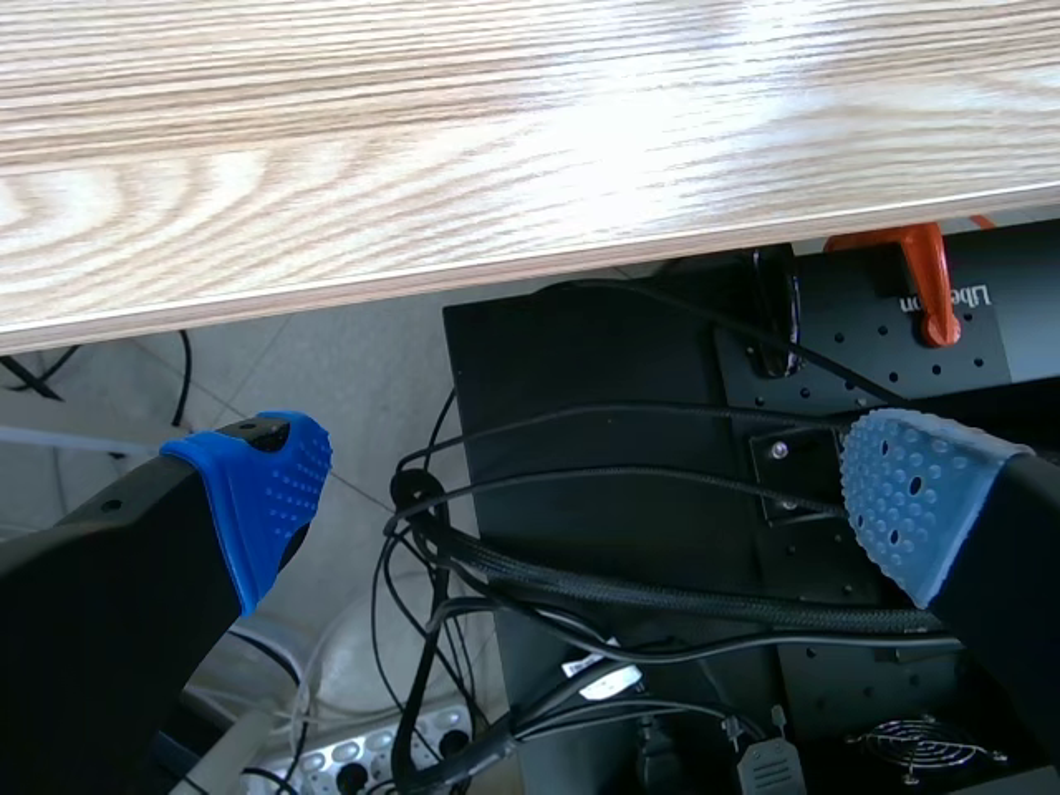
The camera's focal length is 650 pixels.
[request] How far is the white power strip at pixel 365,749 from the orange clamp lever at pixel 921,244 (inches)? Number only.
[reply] 30.0
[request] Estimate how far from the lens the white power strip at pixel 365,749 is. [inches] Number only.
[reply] 30.1
